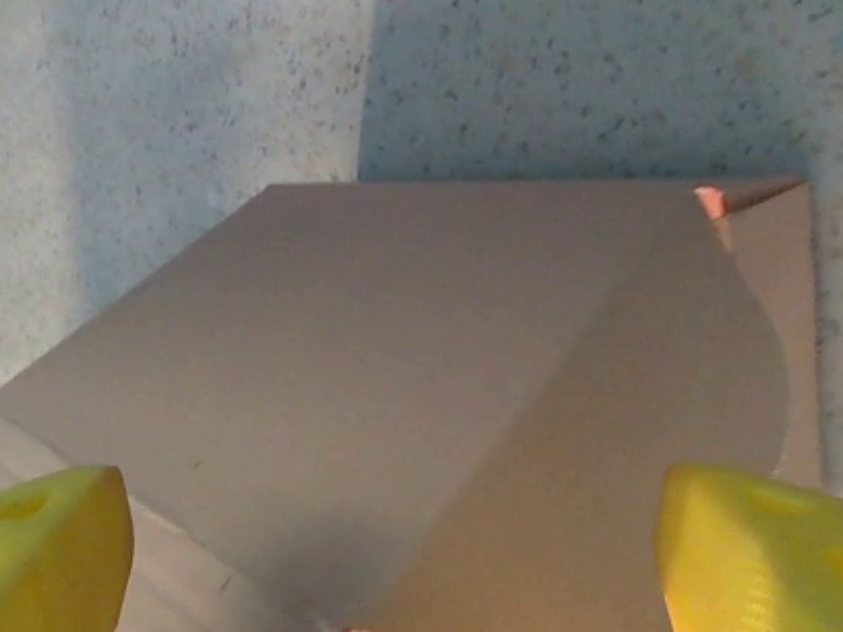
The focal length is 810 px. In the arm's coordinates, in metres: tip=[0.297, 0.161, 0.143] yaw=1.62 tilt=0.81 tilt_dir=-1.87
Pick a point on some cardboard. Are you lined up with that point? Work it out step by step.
Cardboard: at (398, 409)
Where the gripper would land if lowered vertically: (663, 346)
Error right in the picture ≈ -0.027 m
Error up in the picture ≈ -0.008 m
Picture right, in the arm's axes = (cos(yaw), sin(yaw)) = (cos(1.62), sin(1.62)) = (-0.049, 0.999)
Picture up, in the arm's axes = (-sin(yaw), cos(yaw)) = (-0.999, -0.049)
Move = error right × picture right + error up × picture up = -0.027 × (-0.049, 0.999) + (-0.008) × (-0.999, -0.049) = (0.009, -0.027) m
Goal = tip + move = (0.297, 0.161) + (0.009, -0.027) = (0.306, 0.134) m
Length of the move = √(0.009² + (-0.027)²) = 0.028 m
Lined up (within 0.02 m)? 0.028 ≥ 0.02, so no
